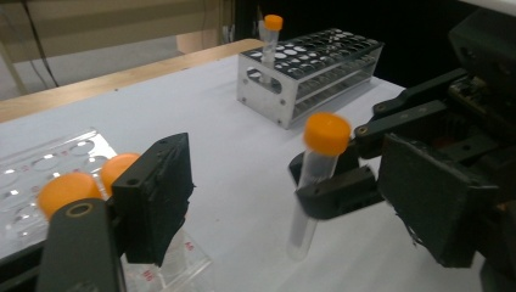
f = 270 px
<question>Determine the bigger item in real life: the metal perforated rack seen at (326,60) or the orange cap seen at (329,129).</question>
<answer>metal perforated rack</answer>
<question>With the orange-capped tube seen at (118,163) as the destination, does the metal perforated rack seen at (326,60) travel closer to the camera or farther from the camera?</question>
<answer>closer</answer>
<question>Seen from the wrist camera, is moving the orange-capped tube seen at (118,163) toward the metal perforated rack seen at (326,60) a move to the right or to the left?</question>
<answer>right</answer>
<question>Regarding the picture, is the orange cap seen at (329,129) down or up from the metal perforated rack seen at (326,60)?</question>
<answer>down</answer>
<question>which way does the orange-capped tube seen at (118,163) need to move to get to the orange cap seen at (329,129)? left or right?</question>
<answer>right</answer>
